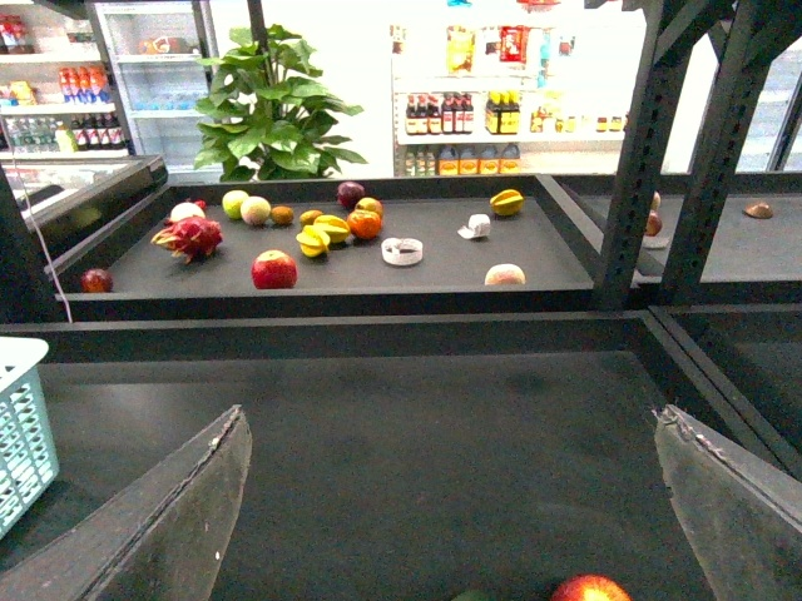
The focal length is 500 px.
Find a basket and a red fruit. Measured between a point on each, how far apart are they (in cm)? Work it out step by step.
Basket: pixel (29, 463), depth ≈ 58.4 cm
Red fruit: pixel (193, 237), depth ≈ 119.0 cm
Gap in the image plane ≈ 35.7 cm
Depth gap = 119.0 - 58.4 = 60.6 cm
Straight-line distance = √(gap in the image plane² + depth gap²) = √(35.7² + 60.6²) = 70.3 cm
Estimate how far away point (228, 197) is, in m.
1.467
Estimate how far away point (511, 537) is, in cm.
57.1
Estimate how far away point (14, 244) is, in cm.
81.3
